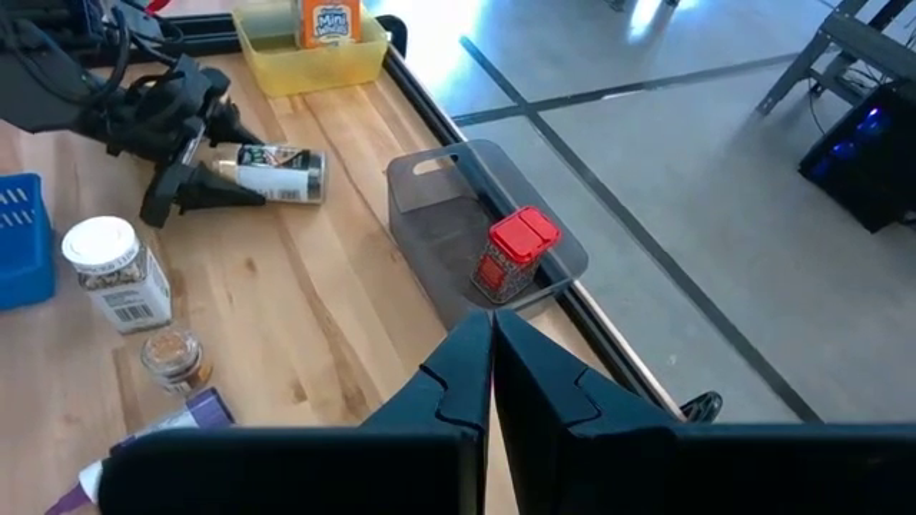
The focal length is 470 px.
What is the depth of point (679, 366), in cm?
153.0
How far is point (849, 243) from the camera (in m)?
2.09
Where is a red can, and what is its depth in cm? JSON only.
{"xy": [523, 233], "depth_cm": 44.4}
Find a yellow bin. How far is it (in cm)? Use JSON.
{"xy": [291, 70], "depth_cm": 59.9}
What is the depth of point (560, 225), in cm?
48.6
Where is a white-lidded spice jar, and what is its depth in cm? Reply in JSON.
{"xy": [116, 265], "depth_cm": 33.1}
